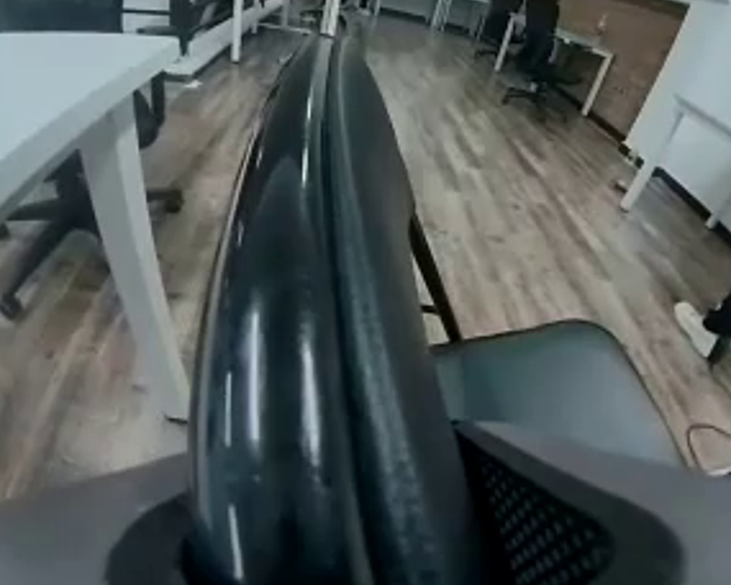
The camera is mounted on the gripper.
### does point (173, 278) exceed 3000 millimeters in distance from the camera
no

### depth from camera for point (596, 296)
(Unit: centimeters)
143.3 centimeters

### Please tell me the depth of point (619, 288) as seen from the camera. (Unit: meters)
1.497 meters

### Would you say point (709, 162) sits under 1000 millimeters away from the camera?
no

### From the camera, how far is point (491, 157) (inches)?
86.4 inches

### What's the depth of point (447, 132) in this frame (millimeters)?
2335 millimeters

